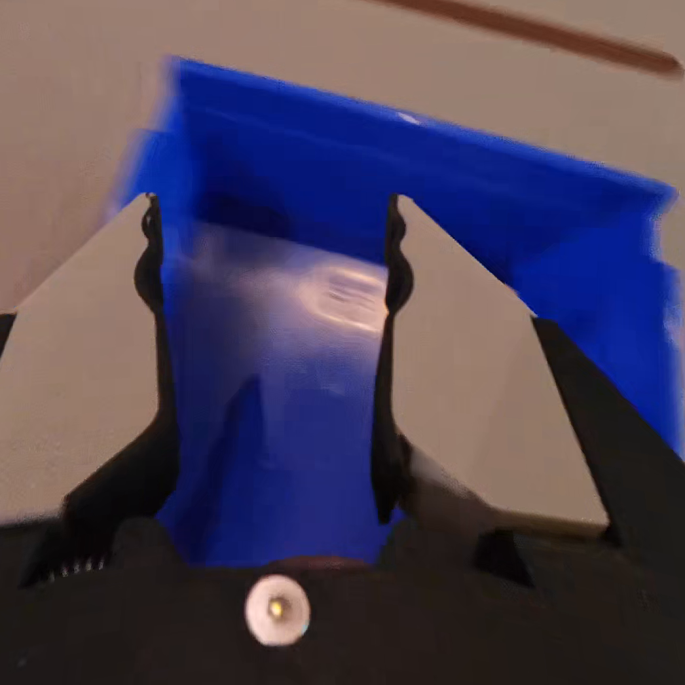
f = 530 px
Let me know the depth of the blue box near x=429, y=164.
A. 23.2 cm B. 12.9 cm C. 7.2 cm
A
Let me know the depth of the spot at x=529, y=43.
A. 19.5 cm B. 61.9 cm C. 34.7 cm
C
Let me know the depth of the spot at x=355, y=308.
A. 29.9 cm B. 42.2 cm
A
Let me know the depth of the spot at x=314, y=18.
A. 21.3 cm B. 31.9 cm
B
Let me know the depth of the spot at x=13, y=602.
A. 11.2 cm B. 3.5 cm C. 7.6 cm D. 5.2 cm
D
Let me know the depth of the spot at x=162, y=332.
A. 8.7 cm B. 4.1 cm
A
